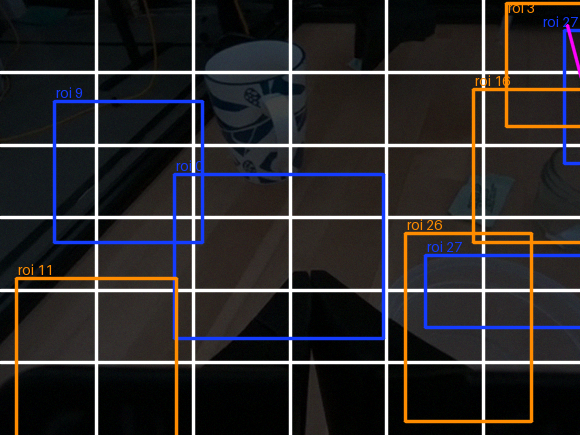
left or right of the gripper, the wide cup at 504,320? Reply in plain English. Right, judging by the image.
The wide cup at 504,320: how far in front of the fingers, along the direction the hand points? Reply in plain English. About 9.9cm along the axis.
